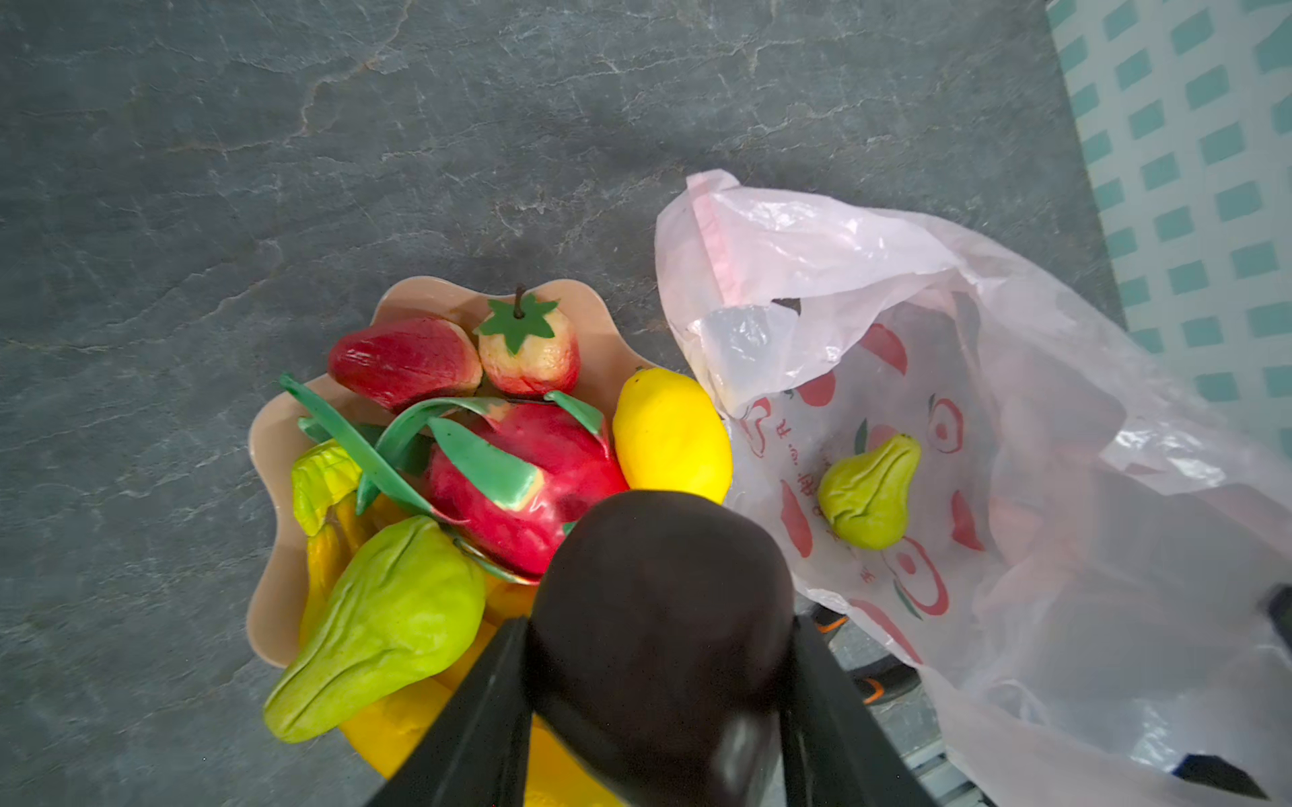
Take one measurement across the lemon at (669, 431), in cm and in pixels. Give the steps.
Physical size ≈ 6.6 cm
Edges: (612, 422), (729, 442)
Size in pixels = √((729 - 612)² + (442 - 422)²) = 119 px
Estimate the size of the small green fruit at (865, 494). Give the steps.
Physical size ≈ 7.0 cm
Edges: (855, 544), (874, 450)
Size in pixels = √((874 - 855)² + (544 - 450)²) = 96 px
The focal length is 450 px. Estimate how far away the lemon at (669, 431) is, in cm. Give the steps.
Depth = focal length · physical size / size in pixels = 450 · 6.6 / 119 = 25.0 cm
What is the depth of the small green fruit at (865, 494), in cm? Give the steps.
Depth = focal length · physical size / size in pixels = 450 · 7.0 / 96 = 32.8 cm
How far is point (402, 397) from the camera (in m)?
0.234
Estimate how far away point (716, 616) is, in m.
0.081
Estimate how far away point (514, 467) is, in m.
0.219
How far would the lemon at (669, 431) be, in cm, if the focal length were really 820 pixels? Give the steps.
Depth = focal length · physical size / size in pixels = 820 · 6.6 / 119 = 45.5 cm
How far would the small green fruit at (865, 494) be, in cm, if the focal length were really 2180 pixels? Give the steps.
Depth = focal length · physical size / size in pixels = 2180 · 7.0 / 96 = 159.0 cm
